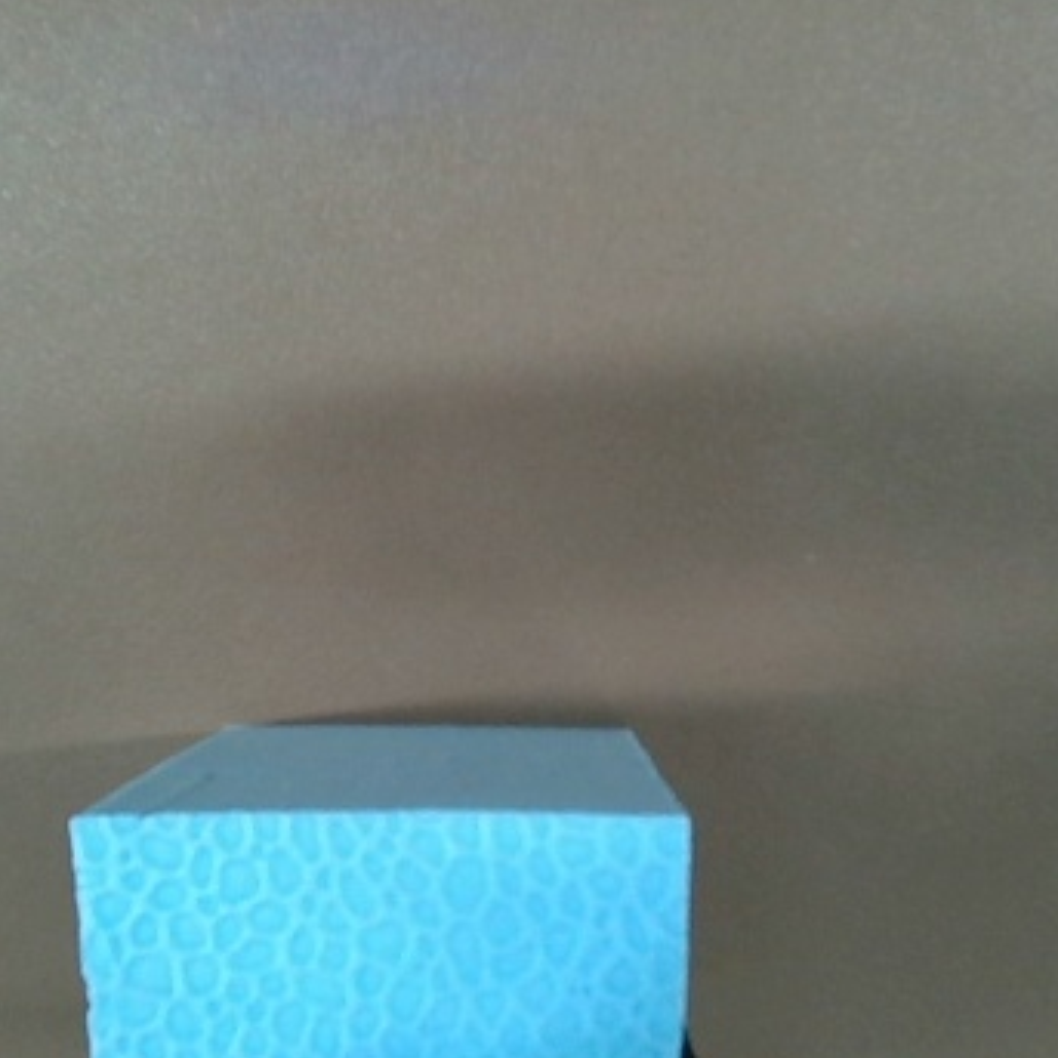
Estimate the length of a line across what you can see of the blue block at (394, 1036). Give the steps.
True size: about 5.5 cm
Opposite edges: (90, 1036), (680, 1036)
Size in pixels = 680 - 90 = 590 px
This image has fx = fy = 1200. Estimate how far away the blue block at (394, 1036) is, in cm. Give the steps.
Distance from the camera = focal length * true size / size in pixels = 1200 * 5.5 / 590 = 11.2 cm
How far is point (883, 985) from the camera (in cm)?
18.2
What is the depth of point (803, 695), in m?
0.171
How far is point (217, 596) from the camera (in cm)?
16.6
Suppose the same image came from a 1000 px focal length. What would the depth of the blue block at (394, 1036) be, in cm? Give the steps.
Distance from the camera = focal length * true size / size in pixels = 1000 * 5.5 / 590 = 9.3 cm
